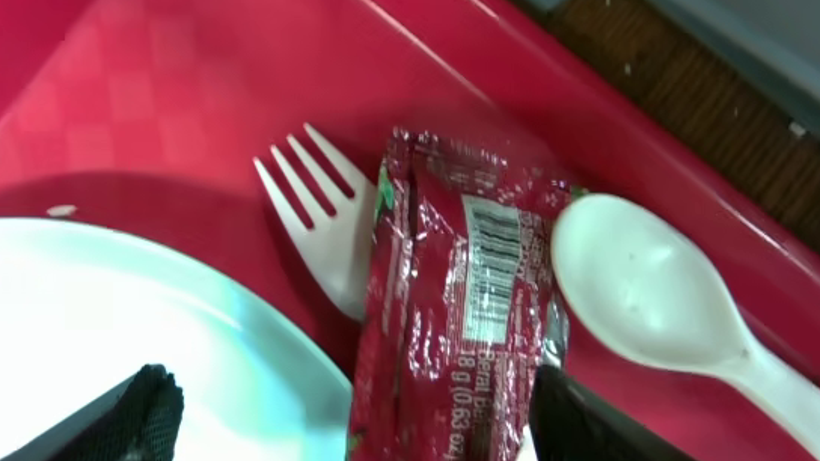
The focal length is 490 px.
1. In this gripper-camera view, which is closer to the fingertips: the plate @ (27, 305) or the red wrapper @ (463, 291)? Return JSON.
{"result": "red wrapper"}
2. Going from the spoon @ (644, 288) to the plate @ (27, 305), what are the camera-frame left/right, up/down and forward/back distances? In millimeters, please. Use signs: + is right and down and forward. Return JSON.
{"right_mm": -146, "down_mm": 4, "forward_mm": 0}
